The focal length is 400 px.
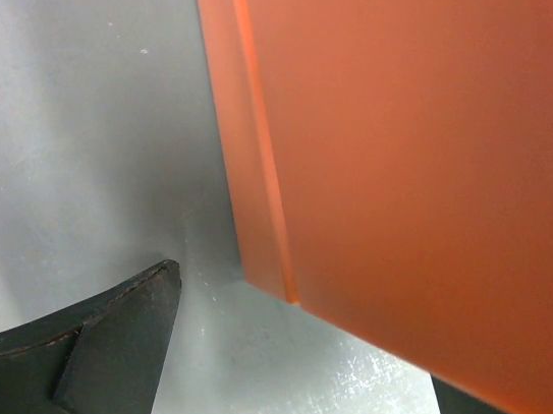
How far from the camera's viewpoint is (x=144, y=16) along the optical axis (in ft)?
0.534

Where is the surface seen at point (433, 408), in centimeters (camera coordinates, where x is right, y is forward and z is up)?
(7.1, 17.4, -9.1)

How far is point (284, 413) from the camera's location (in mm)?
158

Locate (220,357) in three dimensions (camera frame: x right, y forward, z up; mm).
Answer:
(-22, 155, -59)

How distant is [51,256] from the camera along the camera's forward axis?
0.145 meters

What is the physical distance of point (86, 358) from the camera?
0.285 feet

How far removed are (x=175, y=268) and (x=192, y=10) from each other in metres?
0.106

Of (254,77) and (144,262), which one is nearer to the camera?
(254,77)

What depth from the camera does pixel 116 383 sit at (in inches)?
3.95

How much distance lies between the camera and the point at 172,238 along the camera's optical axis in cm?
15.6

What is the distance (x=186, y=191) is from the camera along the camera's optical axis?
0.159 m

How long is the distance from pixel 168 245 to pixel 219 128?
5.0cm

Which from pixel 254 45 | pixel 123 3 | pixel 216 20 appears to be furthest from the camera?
pixel 123 3

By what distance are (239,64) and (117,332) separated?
8.1 centimetres

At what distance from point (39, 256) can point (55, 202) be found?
0.066 ft

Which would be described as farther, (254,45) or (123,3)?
(123,3)

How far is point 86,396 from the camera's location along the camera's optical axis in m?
0.087

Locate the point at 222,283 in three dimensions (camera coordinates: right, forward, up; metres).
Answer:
(-0.021, 0.158, -0.030)

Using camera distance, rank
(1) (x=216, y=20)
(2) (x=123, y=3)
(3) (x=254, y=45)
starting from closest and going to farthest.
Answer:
1. (3) (x=254, y=45)
2. (1) (x=216, y=20)
3. (2) (x=123, y=3)

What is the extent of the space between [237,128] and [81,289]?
0.082 m

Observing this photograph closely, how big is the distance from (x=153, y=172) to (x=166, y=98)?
0.100 feet

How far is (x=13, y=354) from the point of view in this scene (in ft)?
0.220
